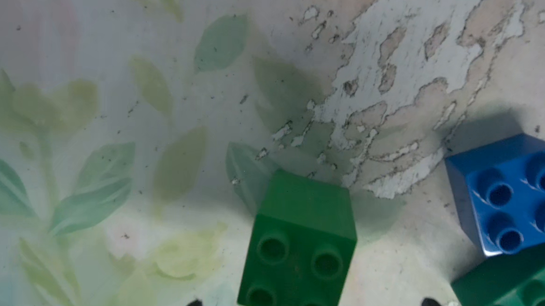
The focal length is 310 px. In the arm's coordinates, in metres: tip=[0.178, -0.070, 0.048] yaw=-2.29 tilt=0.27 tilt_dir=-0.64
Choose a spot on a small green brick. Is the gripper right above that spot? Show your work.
Small green brick: at (296, 254)
Spot straight below the gripper: (311, 297)
Error right in the picture ≈ -0.005 m
Error up in the picture ≈ 0.013 m
Picture right, in the arm's axes = (cos(yaw), sin(yaw)) = (cos(-2.29), sin(-2.29)) = (-0.659, -0.752)
Picture up, in the arm's axes = (-sin(yaw), cos(yaw)) = (0.752, -0.659)
Move = error right × picture right + error up × picture up = -0.005 × (-0.659, -0.752) + 0.013 × (0.752, -0.659) = (0.013, -0.005) m
Target = tip + move = (0.178, -0.070) + (0.013, -0.005) = (0.191, -0.075) m
Distance to move = √(0.013² + (-0.005)²) = 0.014 m
Lined up (within 0.02 m)? 0.014 < 0.02, so yes
